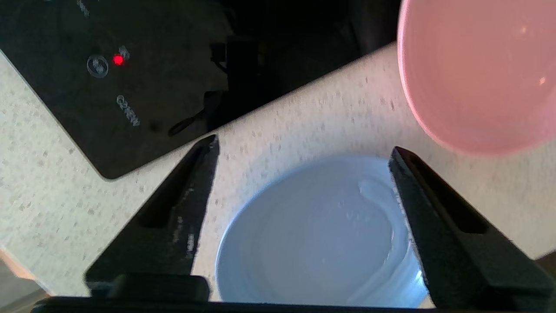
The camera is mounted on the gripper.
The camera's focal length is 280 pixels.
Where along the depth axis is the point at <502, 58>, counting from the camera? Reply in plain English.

From the viewpoint of this photo, the point at <502, 58> is 201 mm away.

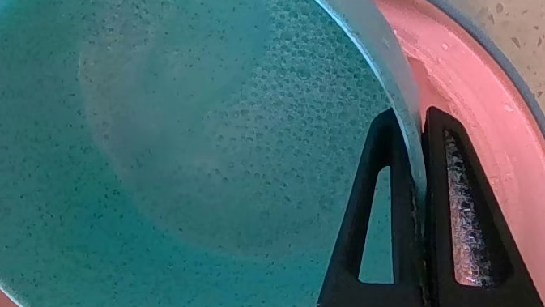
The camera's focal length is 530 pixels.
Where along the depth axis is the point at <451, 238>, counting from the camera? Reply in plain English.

From the viewpoint of this photo, the point at <451, 238> is 91 mm away.

